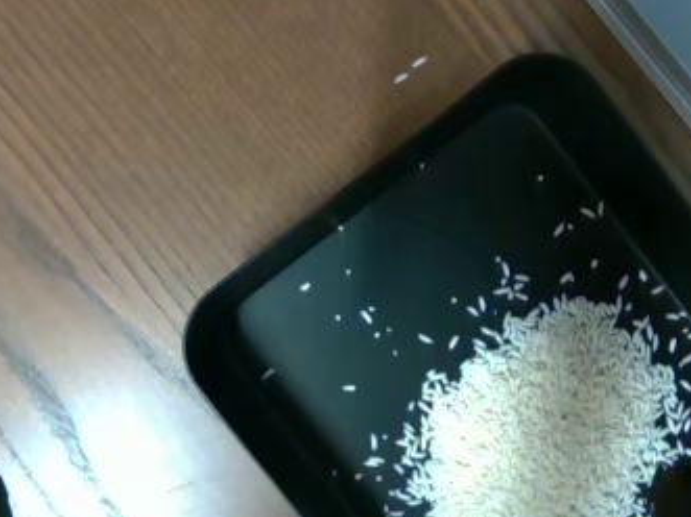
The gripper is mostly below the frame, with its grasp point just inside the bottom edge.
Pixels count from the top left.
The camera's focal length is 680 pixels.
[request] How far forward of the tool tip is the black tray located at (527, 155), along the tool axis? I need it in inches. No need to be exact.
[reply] 8 in from the fingertips.
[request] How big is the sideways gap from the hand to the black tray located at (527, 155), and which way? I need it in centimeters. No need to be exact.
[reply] 9 cm right to line up with the black tray located at (527, 155).
